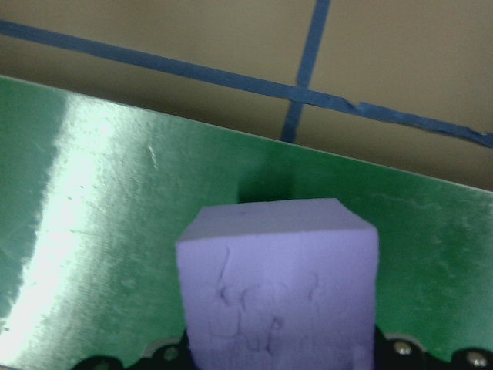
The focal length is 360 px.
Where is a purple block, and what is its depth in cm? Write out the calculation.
Location: (278, 275)
Endpoints: (181, 284), (374, 284)
Apparent size = 374 − 181 = 193 px
True size ≈ 6.2 cm
Distance from the camera = focal length × true size / apparent size = 360 × 6.2 / 193 = 11.6 cm
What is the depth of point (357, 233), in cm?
11.2
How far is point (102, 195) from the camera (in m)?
0.187
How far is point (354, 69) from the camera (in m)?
0.245
